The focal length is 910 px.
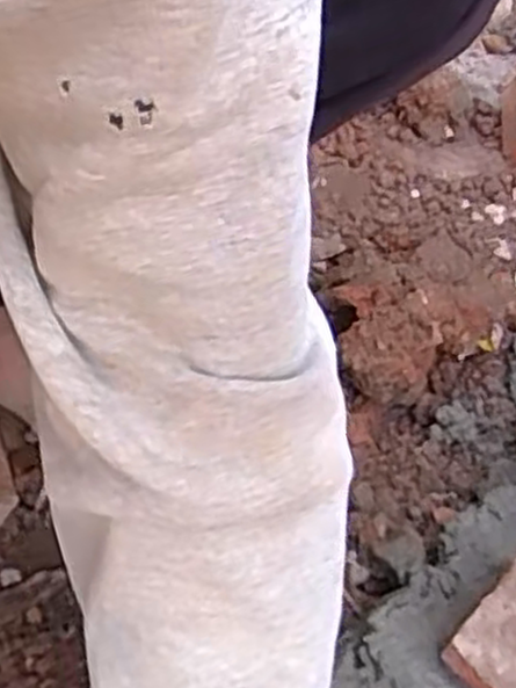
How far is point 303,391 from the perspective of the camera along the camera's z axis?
276 mm

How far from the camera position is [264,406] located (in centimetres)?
26.8

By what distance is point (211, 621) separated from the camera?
0.291 metres

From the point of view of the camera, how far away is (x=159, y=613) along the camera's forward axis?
29.5 cm

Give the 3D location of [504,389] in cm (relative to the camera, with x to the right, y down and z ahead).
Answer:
(17.5, 3.1, 63.1)

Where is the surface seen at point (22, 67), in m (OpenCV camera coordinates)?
(-0.059, -0.070, 0.230)

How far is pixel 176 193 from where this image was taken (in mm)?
245

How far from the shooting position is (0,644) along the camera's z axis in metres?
0.524

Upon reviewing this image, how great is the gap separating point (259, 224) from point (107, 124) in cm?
4.9

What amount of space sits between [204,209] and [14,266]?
0.204ft

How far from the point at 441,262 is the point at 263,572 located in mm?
397

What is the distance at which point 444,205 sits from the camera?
2.457 ft

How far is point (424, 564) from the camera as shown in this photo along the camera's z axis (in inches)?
20.68

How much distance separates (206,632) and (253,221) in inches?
5.08

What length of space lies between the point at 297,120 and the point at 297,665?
0.562ft

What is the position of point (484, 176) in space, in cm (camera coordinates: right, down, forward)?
(20.0, -14.8, 77.4)

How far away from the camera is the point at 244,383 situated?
261 millimetres
